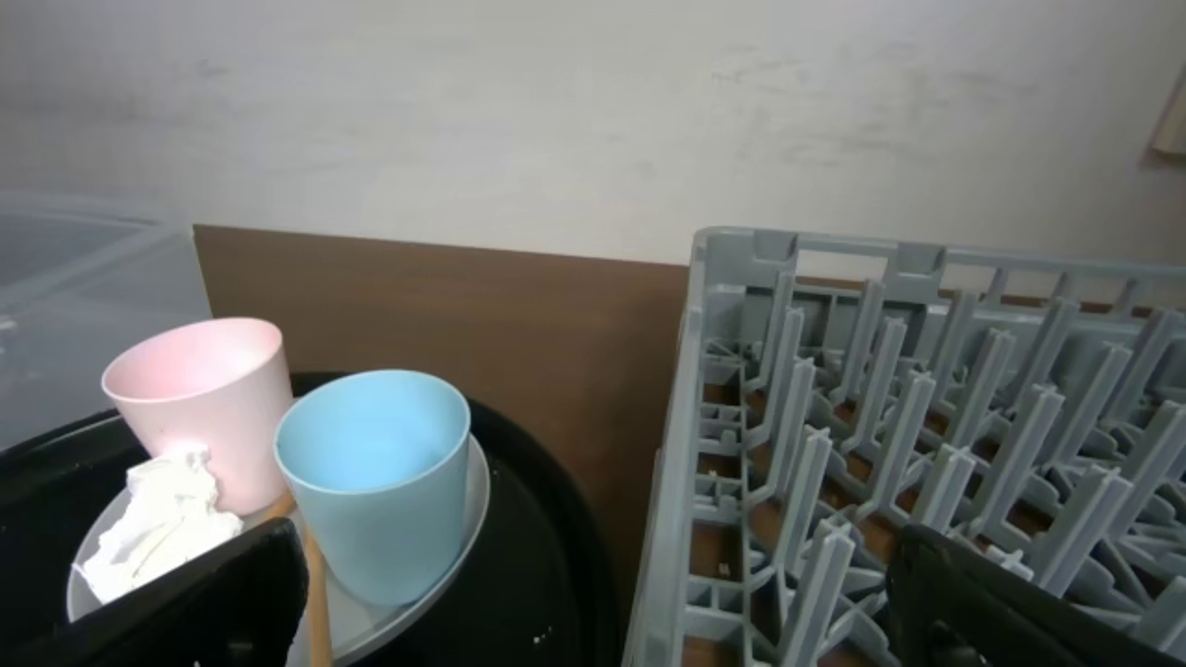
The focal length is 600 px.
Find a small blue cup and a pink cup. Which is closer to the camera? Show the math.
Small blue cup: at (373, 436), depth ≈ 27.8 cm
Pink cup: at (204, 367), depth ≈ 31.5 cm
Comparison: 27.8 < 31.5
Closer to the camera: small blue cup
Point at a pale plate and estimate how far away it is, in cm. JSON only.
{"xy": [364, 623], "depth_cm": 25.7}
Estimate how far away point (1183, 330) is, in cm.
37.0
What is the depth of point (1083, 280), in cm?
41.5
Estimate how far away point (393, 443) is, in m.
0.281
